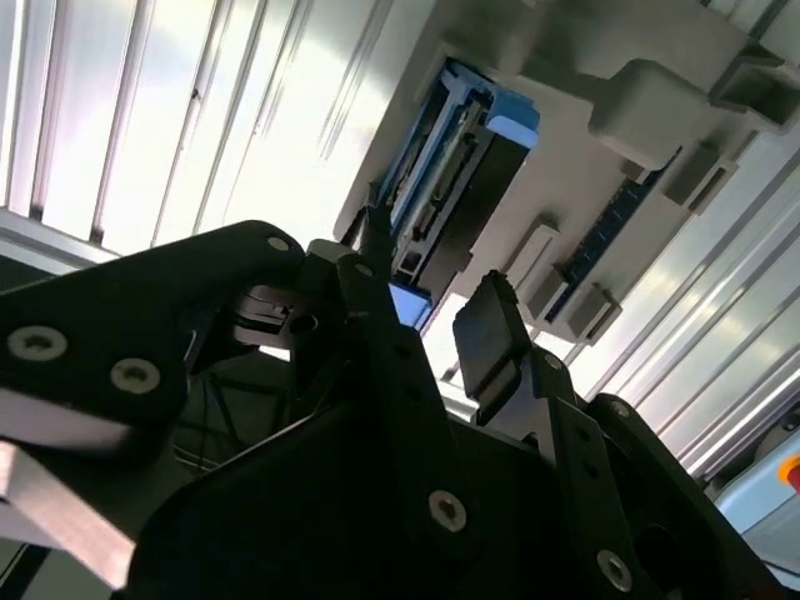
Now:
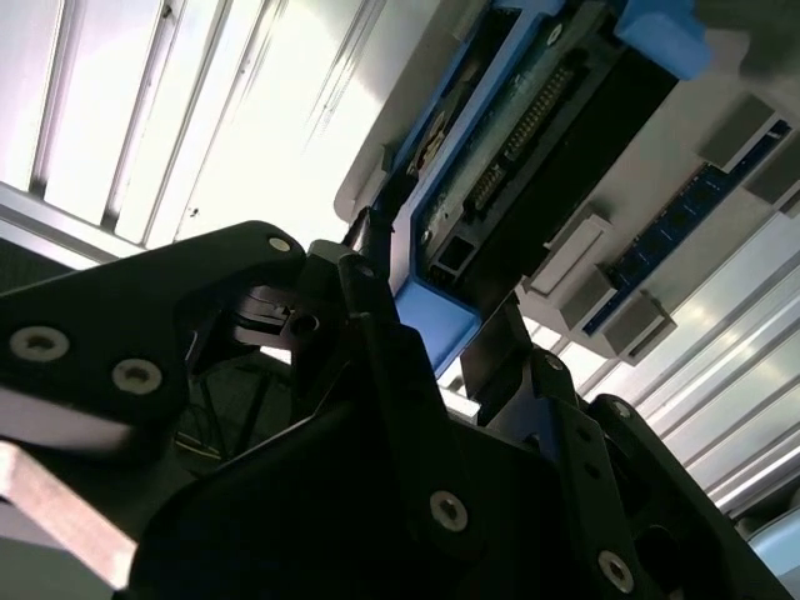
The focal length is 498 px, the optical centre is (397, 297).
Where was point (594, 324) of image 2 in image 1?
[553, 313]
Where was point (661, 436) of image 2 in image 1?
[632, 409]
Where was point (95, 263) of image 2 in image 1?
hidden
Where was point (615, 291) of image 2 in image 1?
[567, 285]
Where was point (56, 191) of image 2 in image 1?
[111, 238]
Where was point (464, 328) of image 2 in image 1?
[420, 311]
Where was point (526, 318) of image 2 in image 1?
hidden
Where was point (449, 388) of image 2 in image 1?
[442, 379]
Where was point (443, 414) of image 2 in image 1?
on the gripper
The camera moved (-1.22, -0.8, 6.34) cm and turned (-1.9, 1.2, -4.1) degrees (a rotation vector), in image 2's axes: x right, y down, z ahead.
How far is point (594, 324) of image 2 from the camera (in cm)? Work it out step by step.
Match in image 1: (553, 313)
Lens distortion: small
Corrected for the turn = (553, 313) rotated by (1.9, -1.2, 4.1) degrees = (541, 307)
Shift in x = 541 - 594 = -53 px
Pixels from centre = 541 - 397 = 144 px
Depth = (focal length * move right - pixels from centre * move ahead) / shift = (498 * (-1.22) - 144 * 6.34) / (-53) = (-607.56 - 912.96) / (-53) = -1520.52 / (-53) = 28.7 cm
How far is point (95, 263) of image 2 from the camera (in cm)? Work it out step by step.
Match in image 1: hidden, so can't triangulate
Depth: about 29.7 cm
